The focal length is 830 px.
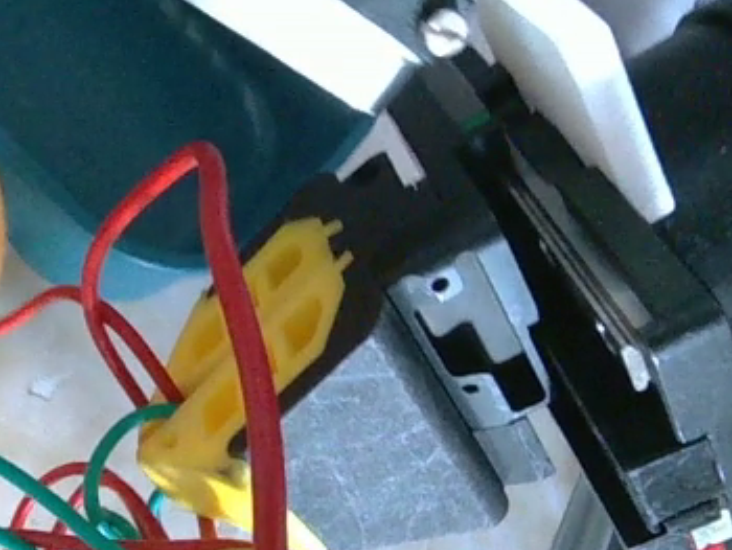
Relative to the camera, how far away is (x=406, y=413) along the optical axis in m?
0.14

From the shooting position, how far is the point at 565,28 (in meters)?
0.10

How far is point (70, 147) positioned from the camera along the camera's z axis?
298 mm

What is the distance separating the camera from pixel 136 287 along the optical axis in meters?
0.27

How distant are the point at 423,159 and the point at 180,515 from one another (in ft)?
0.60

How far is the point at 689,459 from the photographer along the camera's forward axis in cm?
12.0

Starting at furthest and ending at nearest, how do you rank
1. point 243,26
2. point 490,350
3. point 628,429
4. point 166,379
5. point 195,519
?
point 195,519 > point 166,379 > point 490,350 > point 628,429 > point 243,26

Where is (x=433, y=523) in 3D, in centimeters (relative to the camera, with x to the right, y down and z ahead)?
(1.2, 4.6, 15.5)

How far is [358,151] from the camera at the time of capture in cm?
39.7

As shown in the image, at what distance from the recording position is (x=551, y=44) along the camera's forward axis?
108mm

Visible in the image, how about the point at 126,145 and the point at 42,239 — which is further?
the point at 126,145

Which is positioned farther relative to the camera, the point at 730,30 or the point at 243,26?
the point at 730,30

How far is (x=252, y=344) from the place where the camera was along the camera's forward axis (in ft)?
0.28

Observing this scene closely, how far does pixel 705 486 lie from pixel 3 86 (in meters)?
0.26

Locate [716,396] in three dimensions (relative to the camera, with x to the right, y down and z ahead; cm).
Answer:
(4.5, 1.6, 11.2)

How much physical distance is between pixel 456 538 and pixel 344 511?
21.7 cm

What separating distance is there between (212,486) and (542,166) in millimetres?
78

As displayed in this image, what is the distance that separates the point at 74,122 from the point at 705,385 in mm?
256

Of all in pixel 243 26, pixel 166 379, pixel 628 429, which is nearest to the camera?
pixel 243 26

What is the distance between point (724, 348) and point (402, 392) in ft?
0.16

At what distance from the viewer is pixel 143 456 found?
6.32 inches

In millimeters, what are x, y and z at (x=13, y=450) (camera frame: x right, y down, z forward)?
(-112, 56, 250)

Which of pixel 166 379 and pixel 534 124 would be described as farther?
pixel 166 379
